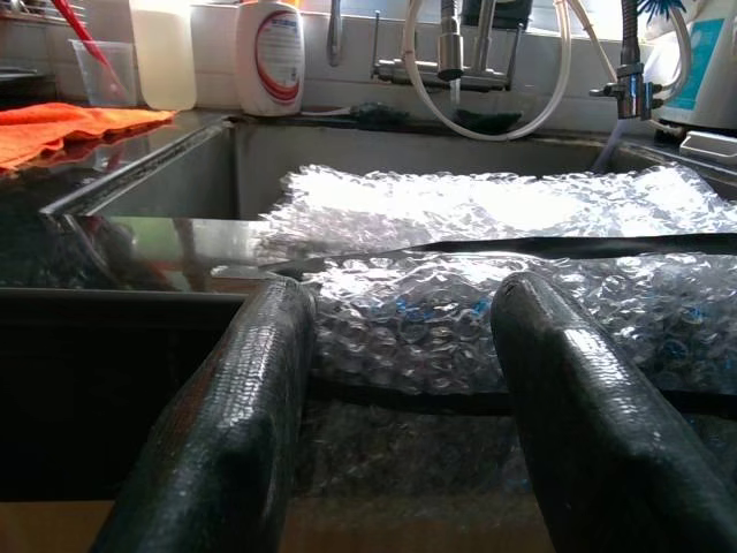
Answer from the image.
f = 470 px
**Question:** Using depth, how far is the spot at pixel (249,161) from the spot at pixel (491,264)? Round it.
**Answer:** Approximately 51 cm.

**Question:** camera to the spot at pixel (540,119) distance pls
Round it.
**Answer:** The spot at pixel (540,119) sits about 61 cm away.

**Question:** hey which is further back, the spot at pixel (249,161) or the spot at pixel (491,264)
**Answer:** The spot at pixel (249,161) is farther.

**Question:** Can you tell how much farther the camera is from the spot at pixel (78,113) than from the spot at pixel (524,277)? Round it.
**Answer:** Close to 34 cm.

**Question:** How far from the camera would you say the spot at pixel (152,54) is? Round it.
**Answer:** 56 cm, roughly.

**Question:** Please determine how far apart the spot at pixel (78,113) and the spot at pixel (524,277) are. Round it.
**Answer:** Roughly 49 cm.

